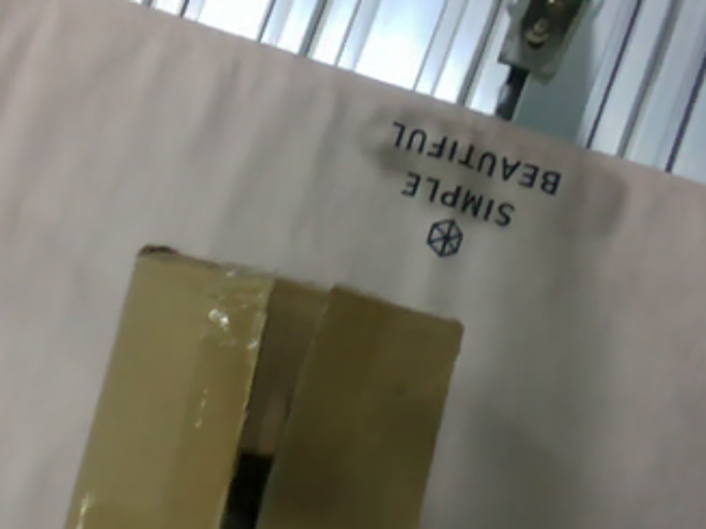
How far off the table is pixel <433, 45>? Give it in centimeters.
0.0
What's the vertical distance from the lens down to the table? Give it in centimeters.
45.8
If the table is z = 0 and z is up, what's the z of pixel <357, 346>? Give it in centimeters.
15.7
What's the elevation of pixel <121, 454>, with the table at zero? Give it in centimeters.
14.9
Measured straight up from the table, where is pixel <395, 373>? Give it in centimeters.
15.2
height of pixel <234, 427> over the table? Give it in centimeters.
15.9
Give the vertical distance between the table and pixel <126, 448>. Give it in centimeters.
14.9
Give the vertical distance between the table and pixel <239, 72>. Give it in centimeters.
0.0
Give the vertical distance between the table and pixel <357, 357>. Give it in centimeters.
15.7
